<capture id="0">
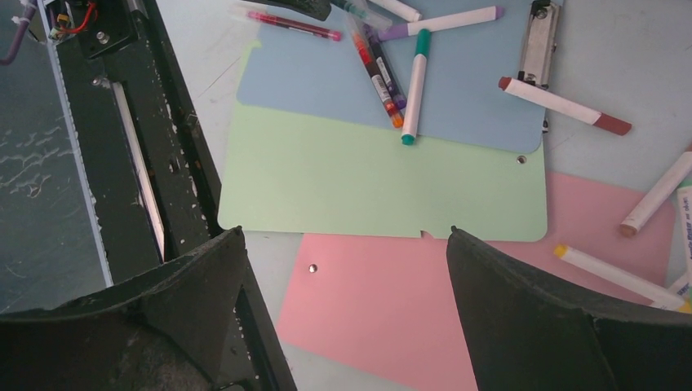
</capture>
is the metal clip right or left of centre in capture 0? right
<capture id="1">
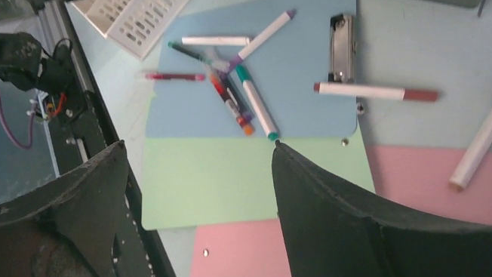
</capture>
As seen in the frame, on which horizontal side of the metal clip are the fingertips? left
